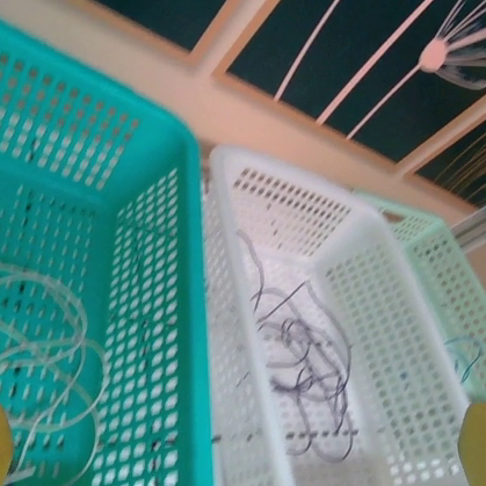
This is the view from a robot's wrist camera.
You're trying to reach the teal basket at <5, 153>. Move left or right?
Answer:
Left, that's it.
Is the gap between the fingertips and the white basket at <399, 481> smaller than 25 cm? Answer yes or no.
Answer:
no
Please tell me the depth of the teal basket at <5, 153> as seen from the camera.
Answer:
37.9 cm or so.
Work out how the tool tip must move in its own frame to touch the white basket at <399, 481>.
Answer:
Move 15.9 cm to the right, 30.8 cm down and 22.3 cm forward.
